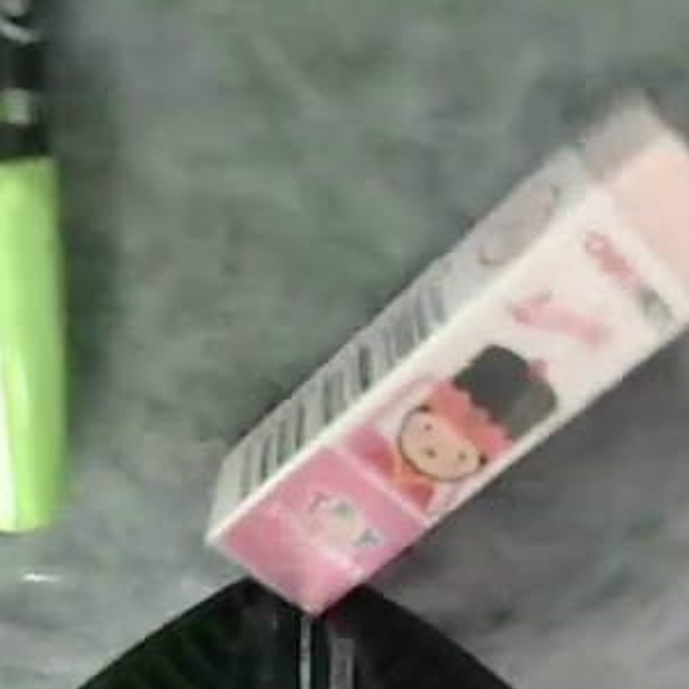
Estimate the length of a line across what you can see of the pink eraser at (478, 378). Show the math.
Real span ≈ 2.2 cm
Edge pixels: (408, 288), (533, 447)
Span in pixels = √((533 - 408)² + (447 - 288)²) = 202 px
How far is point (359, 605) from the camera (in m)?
0.121
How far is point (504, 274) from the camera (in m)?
0.099
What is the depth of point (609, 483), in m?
0.121
